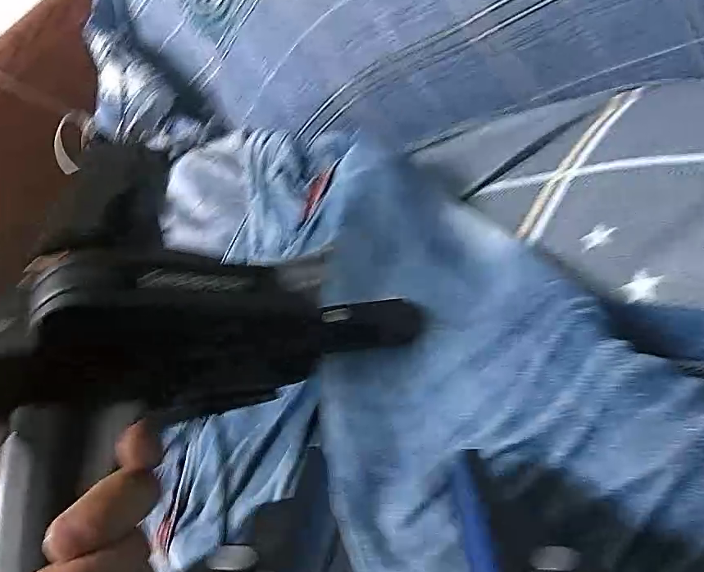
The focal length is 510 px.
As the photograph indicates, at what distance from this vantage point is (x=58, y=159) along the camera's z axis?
1.955 feet

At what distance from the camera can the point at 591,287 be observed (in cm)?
20.4

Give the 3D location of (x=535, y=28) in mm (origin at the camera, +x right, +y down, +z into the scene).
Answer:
(136, -202, 336)

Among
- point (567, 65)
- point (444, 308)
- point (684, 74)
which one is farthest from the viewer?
point (567, 65)

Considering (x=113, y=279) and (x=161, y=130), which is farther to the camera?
(x=161, y=130)

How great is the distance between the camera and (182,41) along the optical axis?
54.8 centimetres

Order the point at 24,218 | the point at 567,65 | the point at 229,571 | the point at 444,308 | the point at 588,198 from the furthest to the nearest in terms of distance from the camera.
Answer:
the point at 24,218 → the point at 567,65 → the point at 588,198 → the point at 444,308 → the point at 229,571

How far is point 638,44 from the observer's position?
300mm

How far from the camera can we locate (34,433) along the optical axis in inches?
5.10

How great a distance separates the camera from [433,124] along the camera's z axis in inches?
17.41

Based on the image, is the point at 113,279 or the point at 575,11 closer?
the point at 113,279

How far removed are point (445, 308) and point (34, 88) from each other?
760mm

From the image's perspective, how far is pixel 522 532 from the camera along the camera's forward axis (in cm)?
8.8

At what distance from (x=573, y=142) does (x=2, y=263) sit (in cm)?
70.5

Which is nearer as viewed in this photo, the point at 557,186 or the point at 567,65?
the point at 557,186

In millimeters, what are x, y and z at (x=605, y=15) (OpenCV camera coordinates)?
(180, -204, 300)

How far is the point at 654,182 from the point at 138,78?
1.762 feet

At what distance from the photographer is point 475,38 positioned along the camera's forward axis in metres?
0.368

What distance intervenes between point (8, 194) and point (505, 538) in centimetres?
76.2

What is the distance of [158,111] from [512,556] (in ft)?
1.979

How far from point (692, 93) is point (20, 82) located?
83.7 cm

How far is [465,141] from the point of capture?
1.342 feet

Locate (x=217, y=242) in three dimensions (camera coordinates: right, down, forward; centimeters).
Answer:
(-14.2, -4.8, 52.3)
